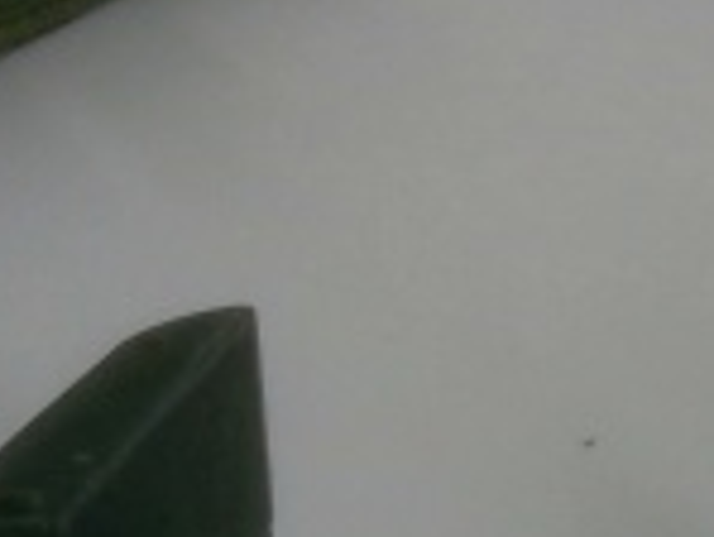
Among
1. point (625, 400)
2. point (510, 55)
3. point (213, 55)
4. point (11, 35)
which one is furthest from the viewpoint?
point (11, 35)

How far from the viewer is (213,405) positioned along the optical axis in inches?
3.53

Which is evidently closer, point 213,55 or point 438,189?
point 438,189

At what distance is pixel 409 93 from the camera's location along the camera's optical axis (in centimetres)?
31.4

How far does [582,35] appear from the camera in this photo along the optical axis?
0.311 meters

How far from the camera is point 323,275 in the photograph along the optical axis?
27.0 centimetres

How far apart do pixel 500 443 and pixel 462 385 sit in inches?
0.74

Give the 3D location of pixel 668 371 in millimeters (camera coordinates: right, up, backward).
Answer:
(68, -22, -219)

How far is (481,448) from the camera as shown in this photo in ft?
0.724

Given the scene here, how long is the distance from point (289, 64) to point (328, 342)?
0.119 meters

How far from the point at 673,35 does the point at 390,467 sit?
0.523 feet

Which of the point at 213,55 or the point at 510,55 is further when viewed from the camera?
the point at 213,55

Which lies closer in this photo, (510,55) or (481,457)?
(481,457)

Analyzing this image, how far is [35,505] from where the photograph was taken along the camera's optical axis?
0.071m

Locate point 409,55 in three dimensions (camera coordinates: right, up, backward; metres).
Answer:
(0.017, 0.066, -0.326)

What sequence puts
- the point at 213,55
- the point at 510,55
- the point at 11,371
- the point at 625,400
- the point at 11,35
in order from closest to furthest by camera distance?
the point at 625,400
the point at 11,371
the point at 510,55
the point at 213,55
the point at 11,35

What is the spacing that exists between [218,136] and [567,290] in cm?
12.7

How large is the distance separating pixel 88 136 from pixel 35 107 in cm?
3.0

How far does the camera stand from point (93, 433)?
79mm

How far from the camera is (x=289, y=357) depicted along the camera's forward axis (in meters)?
0.255

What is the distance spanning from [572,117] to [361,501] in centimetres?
12.6

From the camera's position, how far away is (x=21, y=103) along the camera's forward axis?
0.363 metres

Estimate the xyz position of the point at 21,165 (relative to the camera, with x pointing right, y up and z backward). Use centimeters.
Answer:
(-9.8, 3.1, -33.8)
